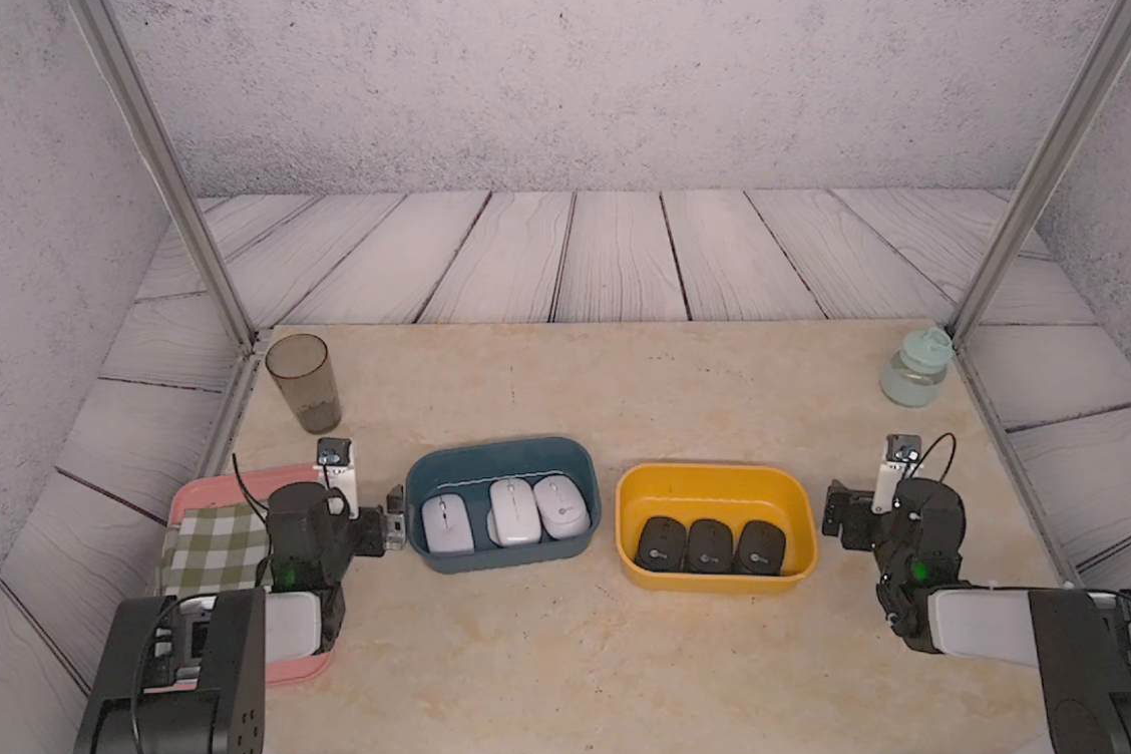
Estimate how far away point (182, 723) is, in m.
0.456
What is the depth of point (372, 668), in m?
0.889
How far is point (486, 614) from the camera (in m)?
0.926
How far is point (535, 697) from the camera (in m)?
0.869
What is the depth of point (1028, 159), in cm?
104.3
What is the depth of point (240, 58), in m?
0.936
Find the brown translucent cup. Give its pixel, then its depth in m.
(298, 362), 1.013 m
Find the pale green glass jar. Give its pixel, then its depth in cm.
(910, 378), 109.1 cm
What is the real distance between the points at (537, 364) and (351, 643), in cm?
50.2
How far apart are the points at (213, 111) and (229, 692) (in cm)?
79.5
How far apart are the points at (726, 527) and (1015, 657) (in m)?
0.435
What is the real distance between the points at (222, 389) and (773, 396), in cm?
87.5
